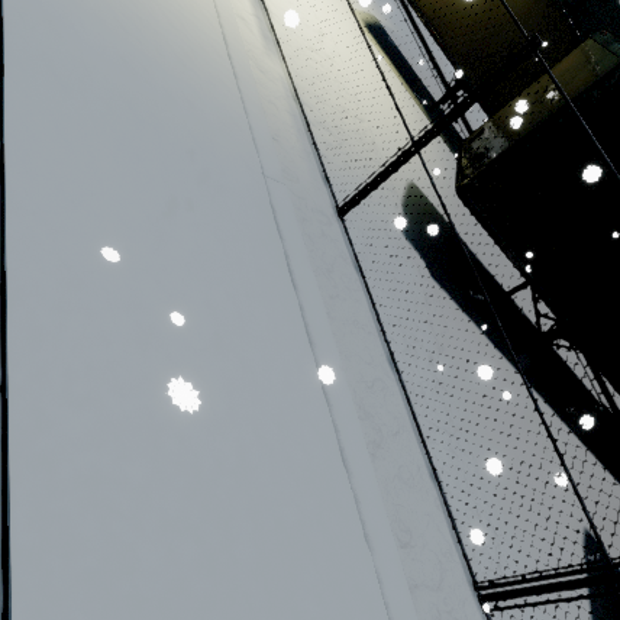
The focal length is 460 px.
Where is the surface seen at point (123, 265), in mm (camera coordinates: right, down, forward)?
(-1368, -318, 3599)

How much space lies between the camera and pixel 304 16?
33.2ft

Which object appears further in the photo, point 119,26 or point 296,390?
point 119,26

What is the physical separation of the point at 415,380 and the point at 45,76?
4.82 meters

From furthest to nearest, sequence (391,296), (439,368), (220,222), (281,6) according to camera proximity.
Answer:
(281,6) → (391,296) → (439,368) → (220,222)

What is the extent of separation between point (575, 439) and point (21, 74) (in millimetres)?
10644

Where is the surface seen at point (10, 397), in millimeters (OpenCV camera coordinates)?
(-1624, 488, 2651)

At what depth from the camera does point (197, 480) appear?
3.10 m

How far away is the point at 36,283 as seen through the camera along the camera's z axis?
10.1 feet

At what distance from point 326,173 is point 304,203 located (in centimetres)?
104

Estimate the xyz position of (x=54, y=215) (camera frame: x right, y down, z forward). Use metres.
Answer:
(-1.77, -0.65, 3.44)

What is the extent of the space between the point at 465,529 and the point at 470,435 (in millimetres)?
1624

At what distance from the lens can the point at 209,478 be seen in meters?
3.16

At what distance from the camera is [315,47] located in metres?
9.60

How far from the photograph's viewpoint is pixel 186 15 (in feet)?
20.4

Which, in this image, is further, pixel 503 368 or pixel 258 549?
pixel 503 368

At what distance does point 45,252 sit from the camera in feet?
10.6

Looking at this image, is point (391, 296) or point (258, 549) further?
point (391, 296)

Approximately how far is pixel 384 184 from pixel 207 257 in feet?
17.0

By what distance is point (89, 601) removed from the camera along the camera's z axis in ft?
7.79

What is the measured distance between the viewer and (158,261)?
3.86 meters

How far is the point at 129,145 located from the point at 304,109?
4162mm

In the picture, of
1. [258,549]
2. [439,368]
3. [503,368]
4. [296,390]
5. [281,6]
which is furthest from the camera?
[281,6]
